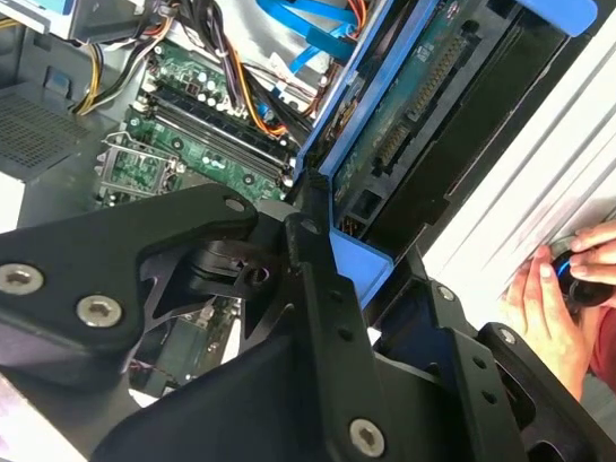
| pixel <32, 385> camera depth | 6.3 cm |
| point-to-point distance the disk seen at <439, 99>–pixel <534, 453> | 8.6 cm |
| depth reading for pixel <135, 323> | 6.8 cm |
| range to the disk seen at <439, 99> | 11.4 cm |
| camera depth of pixel <534, 453> | 9.5 cm |
